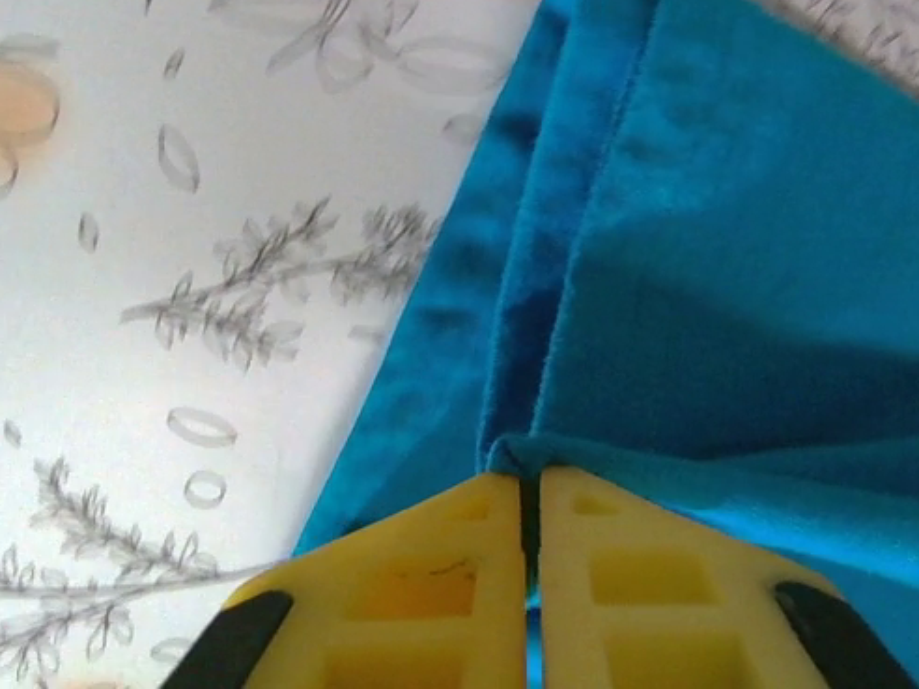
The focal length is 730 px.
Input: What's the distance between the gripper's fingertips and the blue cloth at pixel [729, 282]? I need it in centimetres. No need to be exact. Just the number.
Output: 7
